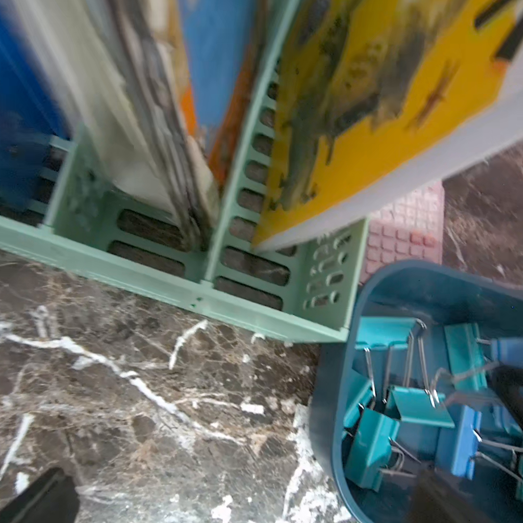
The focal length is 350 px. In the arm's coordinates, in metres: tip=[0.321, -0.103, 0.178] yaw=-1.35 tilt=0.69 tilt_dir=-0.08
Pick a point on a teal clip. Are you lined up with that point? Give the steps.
Teal clip: at (370, 455)
Spot straight below the gripper: (183, 407)
Error right in the image ≈ 0.137 m
Error up in the image ≈ -0.034 m
Image right, in the arm's axes = (cos(yaw), sin(yaw)) = (cos(-1.35), sin(-1.35)) = (0.219, -0.976)
Image up, in the arm's axes = (-sin(yaw), cos(yaw)) = (0.976, 0.219)
Move = error right × image right + error up × image up = 0.137 × (0.219, -0.976) + (-0.034) × (0.976, 0.219) = (-0.003, -0.141) m
New position = tip + move = (0.321, -0.103) + (-0.003, -0.141) = (0.318, -0.244) m
Distance to move = √((-0.003)² + (-0.141)²) = 0.141 m
Lined up (within 0.02 m)? 0.141 ≥ 0.02, so no
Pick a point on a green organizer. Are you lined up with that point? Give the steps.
Green organizer: at (196, 288)
Spot straight below the gripper: (183, 407)
Error right in the image ≈ -0.004 m
Error up in the image ≈ 0.065 m
Image right, in the arm's axes = (cos(yaw), sin(yaw)) = (cos(-1.35), sin(-1.35)) = (0.219, -0.976)
Image up, in the arm's axes = (-sin(yaw), cos(yaw)) = (0.976, 0.219)
Move = error right × image right + error up × image up = -0.004 × (0.219, -0.976) + 0.065 × (0.976, 0.219) = (0.063, 0.018) m
New position = tip + move = (0.321, -0.103) + (0.063, 0.018) = (0.384, -0.085) m
Distance to move = √(0.063² + 0.018²) = 0.066 m
Lined up (within 0.02 m)? 0.066 ≥ 0.02, so no
